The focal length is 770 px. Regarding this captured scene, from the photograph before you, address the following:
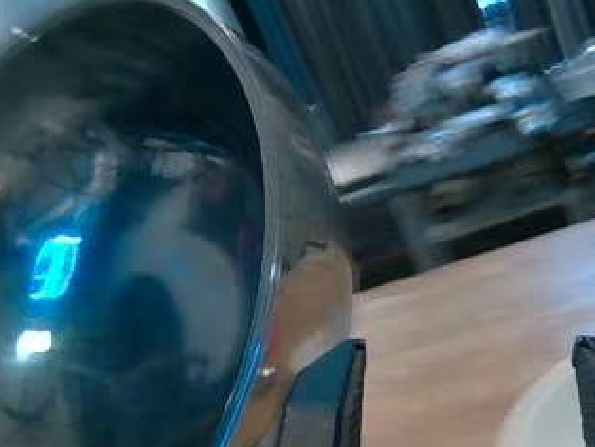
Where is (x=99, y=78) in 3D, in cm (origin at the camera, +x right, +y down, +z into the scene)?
(-5.7, -4.2, 23.4)

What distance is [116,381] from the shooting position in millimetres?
227

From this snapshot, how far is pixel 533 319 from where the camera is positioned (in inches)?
19.90

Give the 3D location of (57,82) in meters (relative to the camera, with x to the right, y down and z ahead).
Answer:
(-0.071, -0.042, 0.241)

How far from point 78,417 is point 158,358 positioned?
0.099ft

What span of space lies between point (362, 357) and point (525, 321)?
17.39 inches

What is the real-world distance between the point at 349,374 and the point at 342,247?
0.07 metres

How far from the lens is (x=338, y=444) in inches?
3.05

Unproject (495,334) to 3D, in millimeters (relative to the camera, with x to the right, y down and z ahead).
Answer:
(134, 75, 509)

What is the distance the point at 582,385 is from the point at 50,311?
0.18 meters

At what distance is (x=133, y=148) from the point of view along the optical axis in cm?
23.9

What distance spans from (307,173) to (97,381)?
11.4 centimetres

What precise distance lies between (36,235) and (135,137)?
0.05 meters

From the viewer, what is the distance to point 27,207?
0.25m

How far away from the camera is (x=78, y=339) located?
23.8 cm

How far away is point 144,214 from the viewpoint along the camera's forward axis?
0.24 metres

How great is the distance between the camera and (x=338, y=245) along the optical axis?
0.15 m

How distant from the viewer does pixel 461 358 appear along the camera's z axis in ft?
1.64
